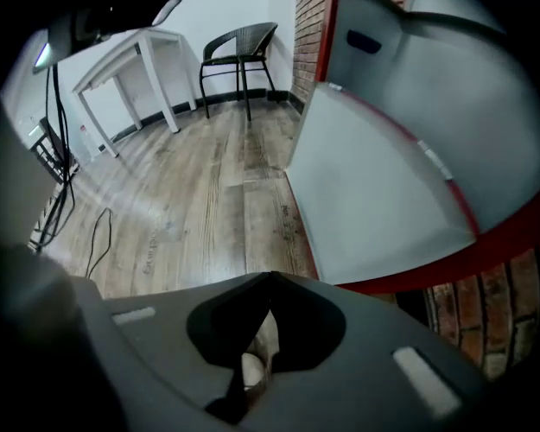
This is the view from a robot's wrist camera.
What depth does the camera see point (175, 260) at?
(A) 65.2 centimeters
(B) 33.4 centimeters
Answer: B
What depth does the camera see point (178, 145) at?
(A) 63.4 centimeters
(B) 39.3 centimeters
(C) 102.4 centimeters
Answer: A
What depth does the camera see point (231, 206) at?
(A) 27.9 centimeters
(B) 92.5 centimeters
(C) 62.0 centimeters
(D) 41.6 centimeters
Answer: D
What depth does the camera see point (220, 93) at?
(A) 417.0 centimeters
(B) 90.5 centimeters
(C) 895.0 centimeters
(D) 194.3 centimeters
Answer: B
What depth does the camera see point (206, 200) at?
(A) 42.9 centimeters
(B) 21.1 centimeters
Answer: A
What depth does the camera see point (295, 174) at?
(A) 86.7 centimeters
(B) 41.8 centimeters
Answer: B
